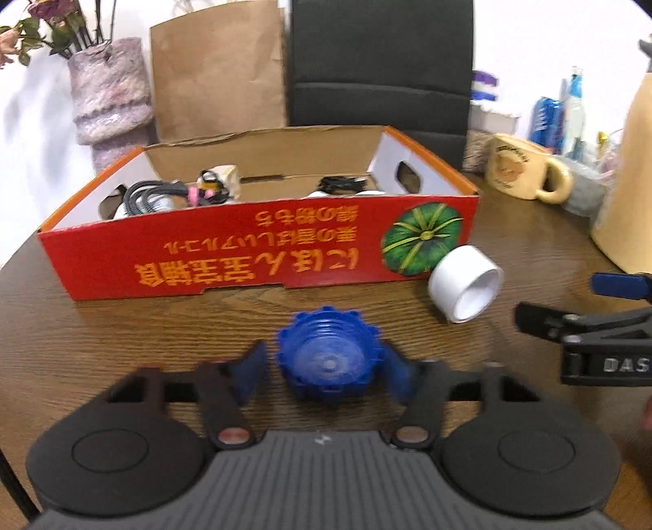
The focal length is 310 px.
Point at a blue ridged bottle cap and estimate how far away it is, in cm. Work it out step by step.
Pixel: (329, 357)
Opposite edges: (279, 366), (379, 341)
Size in pixels = √((379 − 279)² + (366 − 341)²) = 103 px
Physical size ≈ 4.9 cm
Depth = focal length × physical size ÷ size in pixels = 310 × 4.9 ÷ 103 = 14.7 cm
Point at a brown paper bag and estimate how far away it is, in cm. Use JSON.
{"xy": [216, 59], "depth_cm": 33.0}
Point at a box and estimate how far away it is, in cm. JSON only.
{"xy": [277, 236], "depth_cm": 18.1}
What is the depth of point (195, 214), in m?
0.162
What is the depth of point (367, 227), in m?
0.184
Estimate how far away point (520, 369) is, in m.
0.153
